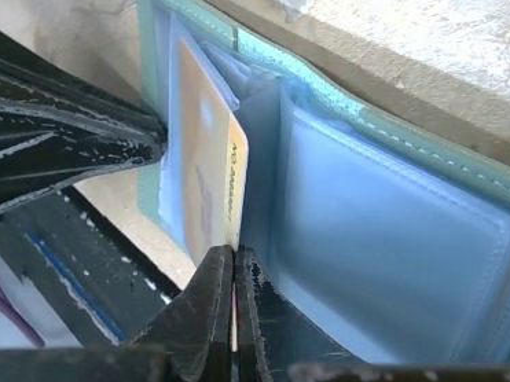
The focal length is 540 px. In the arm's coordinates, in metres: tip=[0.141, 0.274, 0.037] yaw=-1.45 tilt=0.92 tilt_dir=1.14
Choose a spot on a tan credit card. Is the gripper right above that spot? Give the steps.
Tan credit card: at (216, 142)
Going straight down, the gripper lands at: (291, 233)
Error right in the picture ≈ -0.024 m
Error up in the picture ≈ 0.024 m
Picture right, in the arm's axes = (cos(yaw), sin(yaw)) = (cos(-1.45), sin(-1.45)) = (0.121, -0.993)
Picture up, in the arm's axes = (-sin(yaw), cos(yaw)) = (0.993, 0.121)
Move = error right * picture right + error up * picture up = -0.024 * (0.121, -0.993) + 0.024 * (0.993, 0.121) = (0.021, 0.027) m
Target = tip + move = (0.141, 0.274) + (0.021, 0.027) = (0.162, 0.301) m
Distance to move = sqrt(0.021^2 + 0.027^2) = 0.034 m
Lined up (within 0.02 m)? 0.034 >= 0.02, so no
